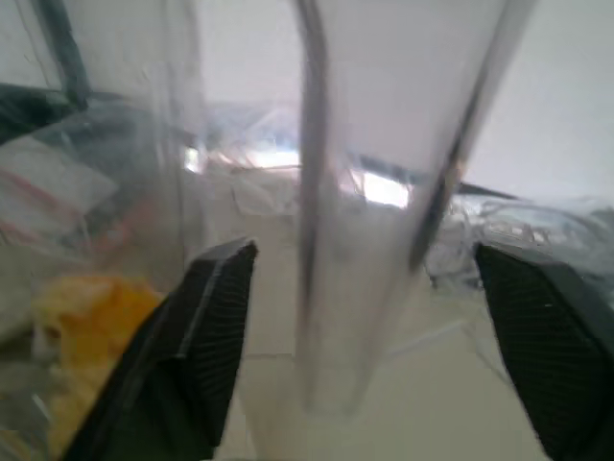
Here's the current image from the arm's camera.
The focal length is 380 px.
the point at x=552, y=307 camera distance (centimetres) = 6.9
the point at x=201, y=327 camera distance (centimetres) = 6.4
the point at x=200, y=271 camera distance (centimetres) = 7.0
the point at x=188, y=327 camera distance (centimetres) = 6.2
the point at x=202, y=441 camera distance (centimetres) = 6.7
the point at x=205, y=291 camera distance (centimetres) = 6.7
